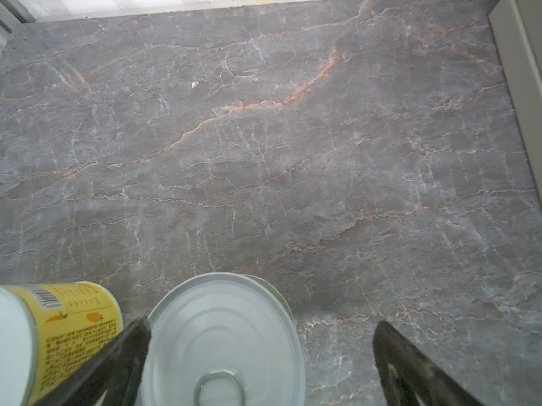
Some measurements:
The horizontal and vertical correction to target the yellow can at (x=11, y=339) is 115 mm left and 14 mm down.
Only counting the approach direction, the yellow can at (x=11, y=339) is forward of the fingertip plane by 8 mm.
